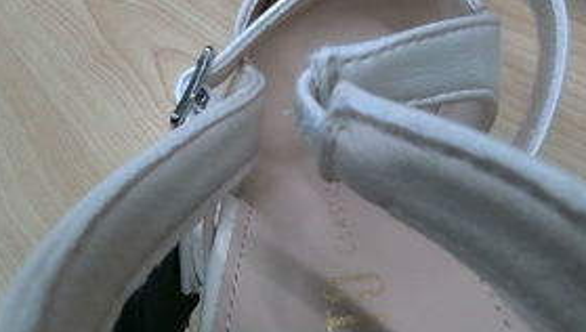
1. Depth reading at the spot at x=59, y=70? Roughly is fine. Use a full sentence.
From where the picture was taken, the spot at x=59, y=70 is about 185 mm away.
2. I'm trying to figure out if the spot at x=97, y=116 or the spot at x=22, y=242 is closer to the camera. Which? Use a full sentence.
Of the spot at x=97, y=116 and the spot at x=22, y=242, nearest the camera position is the spot at x=22, y=242.
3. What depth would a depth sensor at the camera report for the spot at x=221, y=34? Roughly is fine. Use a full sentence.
The camera is separated from the spot at x=221, y=34 by 186 mm.
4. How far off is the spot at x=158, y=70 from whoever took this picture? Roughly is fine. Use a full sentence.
The distance between the lens and the spot at x=158, y=70 is 179 mm.
